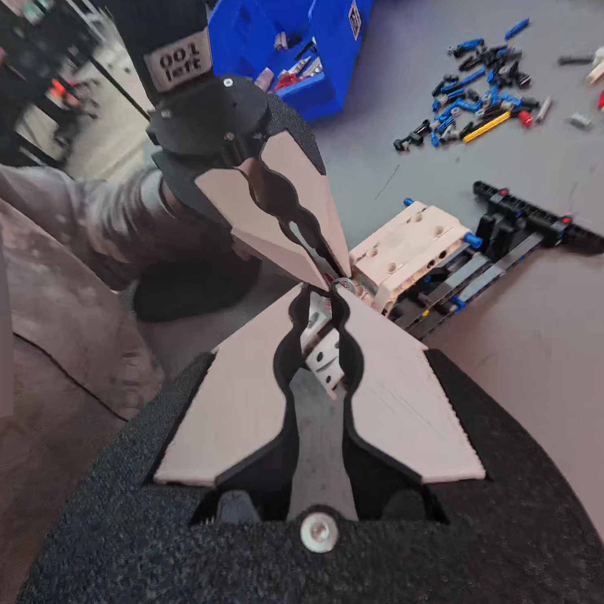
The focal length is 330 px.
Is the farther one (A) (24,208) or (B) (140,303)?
(B) (140,303)

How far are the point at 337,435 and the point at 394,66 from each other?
16.78 inches

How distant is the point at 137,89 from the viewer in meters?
3.614

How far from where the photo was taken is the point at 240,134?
20.6cm

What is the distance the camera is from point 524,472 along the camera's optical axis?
6.0 cm

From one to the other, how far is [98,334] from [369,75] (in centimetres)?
42.8

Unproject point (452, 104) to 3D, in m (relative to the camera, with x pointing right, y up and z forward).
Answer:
(0.147, 0.189, 0.319)

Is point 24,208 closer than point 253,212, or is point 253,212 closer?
point 253,212

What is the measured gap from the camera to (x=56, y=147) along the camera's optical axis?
4.268m

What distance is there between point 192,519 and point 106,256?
405 mm

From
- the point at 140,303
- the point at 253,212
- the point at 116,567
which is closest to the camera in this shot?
the point at 116,567

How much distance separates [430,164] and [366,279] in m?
0.191

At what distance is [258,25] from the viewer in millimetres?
577

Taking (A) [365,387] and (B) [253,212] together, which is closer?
(A) [365,387]

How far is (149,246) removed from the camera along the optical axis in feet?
1.211

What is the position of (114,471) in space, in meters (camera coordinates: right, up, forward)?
(-0.036, -0.033, 0.065)

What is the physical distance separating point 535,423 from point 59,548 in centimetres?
21.5

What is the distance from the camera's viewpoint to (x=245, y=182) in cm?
19.8

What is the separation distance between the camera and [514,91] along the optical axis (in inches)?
11.64

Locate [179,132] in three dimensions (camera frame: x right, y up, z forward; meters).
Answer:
(-0.072, 0.100, 0.209)

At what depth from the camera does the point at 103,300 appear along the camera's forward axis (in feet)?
1.104

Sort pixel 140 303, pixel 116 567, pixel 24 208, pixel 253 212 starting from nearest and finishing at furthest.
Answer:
pixel 116 567 < pixel 253 212 < pixel 24 208 < pixel 140 303

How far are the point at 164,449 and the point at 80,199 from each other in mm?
408
